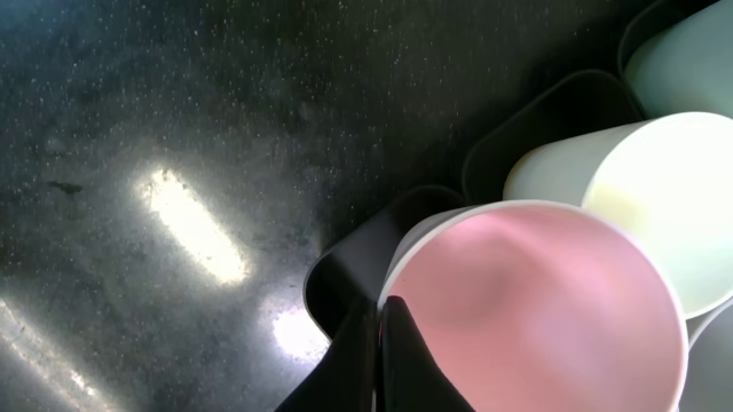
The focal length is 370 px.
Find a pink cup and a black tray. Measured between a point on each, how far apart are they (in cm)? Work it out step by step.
Pink cup: pixel (568, 358), depth: about 11.7 cm
Black tray: pixel (586, 104), depth: about 20.5 cm
Offset across the image: about 12.1 cm
Depth offset = 20.5 - 11.7 = 8.8 cm
Distance = sqrt(offset across the image^2 + depth offset^2) = sqrt(12.1^2 + 8.8^2) = 15.0 cm
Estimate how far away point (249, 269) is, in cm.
20.6
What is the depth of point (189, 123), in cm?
19.5
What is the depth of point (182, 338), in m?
0.21
